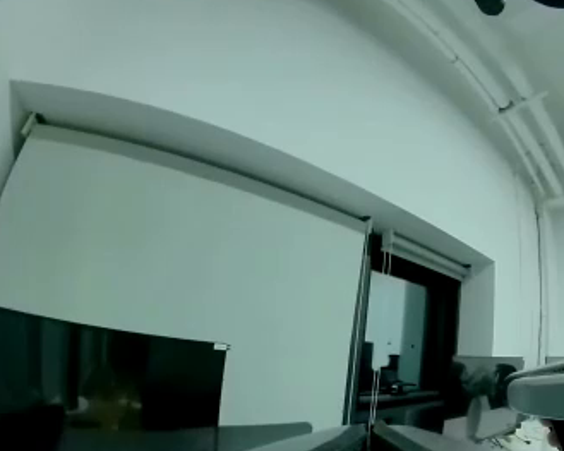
- Report the point-to-point distance between the roller blind @ (162, 268) and the spot at pixel (251, 268). Tell me briefly.
- Close to 0.281 m.
- Report the point-to-point distance between the spot at pixel (498, 350) and the spot at pixel (403, 198). Tell me briefly.
- Close to 1.127 m.
- Report the point-to-point distance between the spot at pixel (403, 297) and the spot at pixel (335, 191). Tell me briefly.
- Close to 0.827 m.
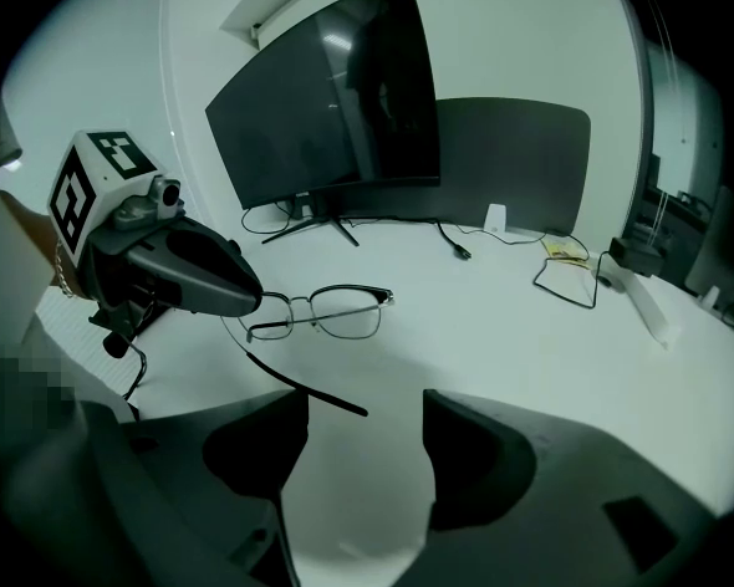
- Report the point-to-point distance between the white desk @ (498, 336) and the spot at pixel (468, 351). Tell me briefly.
- Close to 0.038 m.
- Report the point-to-point distance between the spot at pixel (398, 270) and the spot at pixel (316, 133). Tell me briefly.
- Close to 0.320 m.
- Report the point-to-point distance between the spot at pixel (485, 264) and the spot at pixel (337, 404). Tell me briefly.
- Close to 0.274 m.
